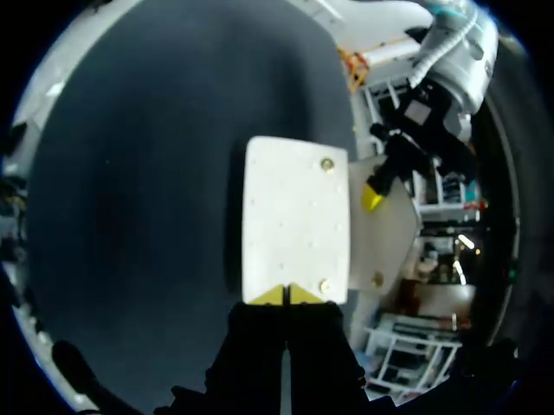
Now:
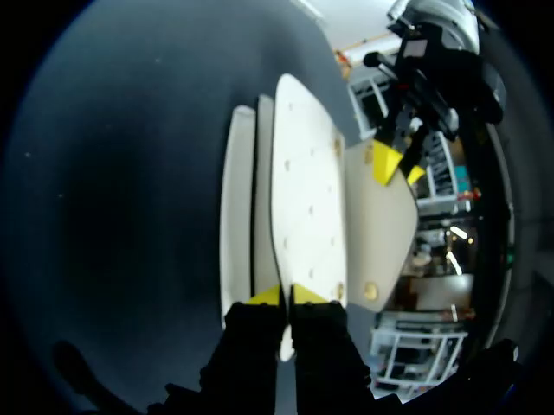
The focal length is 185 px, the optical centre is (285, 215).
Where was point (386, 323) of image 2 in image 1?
[384, 325]
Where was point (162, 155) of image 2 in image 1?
[206, 170]
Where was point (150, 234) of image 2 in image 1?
[198, 215]
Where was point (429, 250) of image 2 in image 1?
[437, 257]
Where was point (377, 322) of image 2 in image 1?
[377, 322]
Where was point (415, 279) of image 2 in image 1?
[420, 284]
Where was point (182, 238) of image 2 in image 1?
[216, 218]
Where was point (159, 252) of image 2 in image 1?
[202, 225]
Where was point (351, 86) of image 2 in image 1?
[369, 88]
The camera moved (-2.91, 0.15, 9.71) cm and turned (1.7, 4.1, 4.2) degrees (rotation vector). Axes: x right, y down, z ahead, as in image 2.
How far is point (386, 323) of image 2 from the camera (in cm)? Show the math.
Same point in image 1: (384, 325)
Lens distortion: too large to triangulate
Estimated depth ~ 239.7 cm
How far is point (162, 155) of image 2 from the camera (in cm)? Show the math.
Same point in image 1: (206, 170)
Lens distortion: too large to triangulate
Estimated depth ~ 10.2 cm
